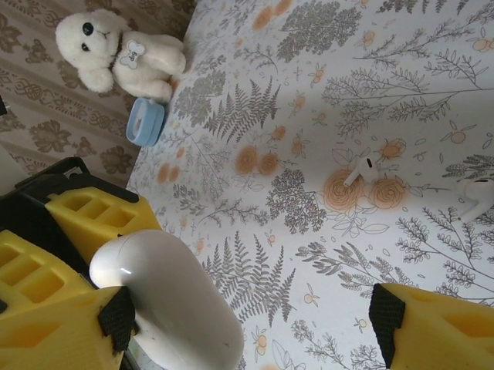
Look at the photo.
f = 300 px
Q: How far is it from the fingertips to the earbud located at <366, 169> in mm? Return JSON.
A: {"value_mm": 195}
